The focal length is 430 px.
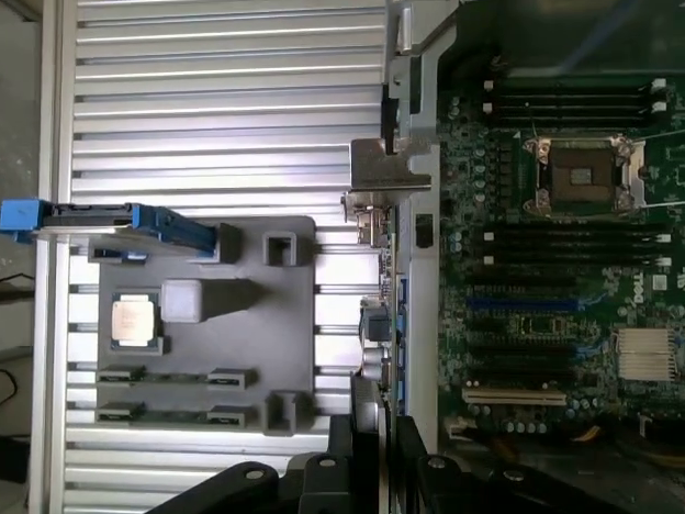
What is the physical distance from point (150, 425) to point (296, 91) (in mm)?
351

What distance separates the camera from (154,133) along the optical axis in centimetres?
43.7

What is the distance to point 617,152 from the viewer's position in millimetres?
385

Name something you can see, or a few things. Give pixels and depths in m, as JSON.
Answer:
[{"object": "card", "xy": [368, 418], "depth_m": 0.122}]

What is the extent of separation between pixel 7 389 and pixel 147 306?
1.311 meters

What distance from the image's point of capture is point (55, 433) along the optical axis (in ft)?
1.399

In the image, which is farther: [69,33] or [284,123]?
[69,33]

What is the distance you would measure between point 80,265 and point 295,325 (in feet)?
0.757

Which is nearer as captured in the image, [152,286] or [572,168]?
[572,168]

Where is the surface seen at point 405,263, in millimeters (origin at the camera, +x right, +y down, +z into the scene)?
(37, 4, 251)

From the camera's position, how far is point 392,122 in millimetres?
391

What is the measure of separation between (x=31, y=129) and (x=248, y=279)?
1.178 metres

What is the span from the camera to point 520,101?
1.285 ft

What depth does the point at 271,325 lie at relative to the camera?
410 mm

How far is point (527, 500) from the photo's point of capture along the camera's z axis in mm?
82

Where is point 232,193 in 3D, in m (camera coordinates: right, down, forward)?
(-0.109, -0.062, 0.426)

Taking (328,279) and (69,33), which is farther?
(69,33)

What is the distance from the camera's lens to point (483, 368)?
1.258 ft
